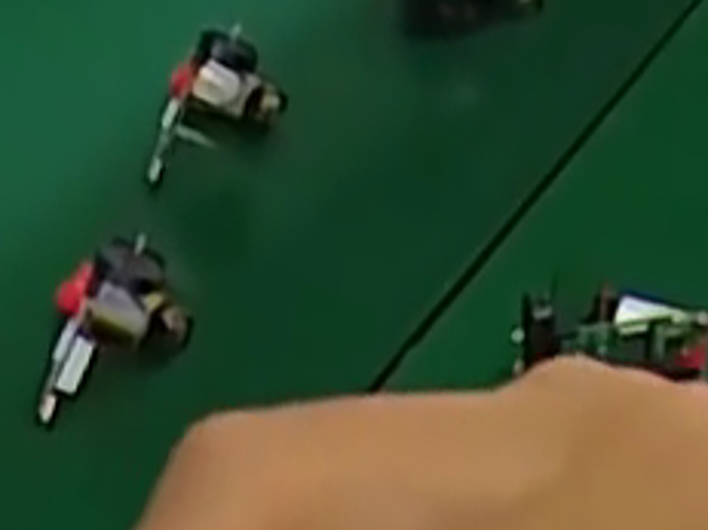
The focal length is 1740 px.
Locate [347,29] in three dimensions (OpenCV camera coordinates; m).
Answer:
(-0.002, -0.086, 0.638)

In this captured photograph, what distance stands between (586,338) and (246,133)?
0.16m

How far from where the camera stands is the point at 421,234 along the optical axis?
628 millimetres

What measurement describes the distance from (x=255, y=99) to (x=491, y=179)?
0.10 meters

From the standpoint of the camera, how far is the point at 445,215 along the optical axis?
0.64 meters

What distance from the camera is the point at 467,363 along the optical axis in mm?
600

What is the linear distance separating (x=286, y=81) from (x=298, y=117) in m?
0.01

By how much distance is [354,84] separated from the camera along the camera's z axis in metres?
0.64

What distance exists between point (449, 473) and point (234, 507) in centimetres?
2.2

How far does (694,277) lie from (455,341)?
0.281 ft

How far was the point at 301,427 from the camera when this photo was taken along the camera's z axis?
181mm

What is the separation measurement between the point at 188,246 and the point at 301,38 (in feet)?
0.30

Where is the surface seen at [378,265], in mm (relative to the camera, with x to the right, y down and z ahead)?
(9, 0, 612)

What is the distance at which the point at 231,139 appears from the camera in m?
0.61

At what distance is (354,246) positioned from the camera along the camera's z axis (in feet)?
2.03

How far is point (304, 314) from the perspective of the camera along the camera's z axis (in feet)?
1.96

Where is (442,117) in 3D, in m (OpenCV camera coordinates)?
(0.033, -0.054, 0.642)

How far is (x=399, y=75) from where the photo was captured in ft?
2.12
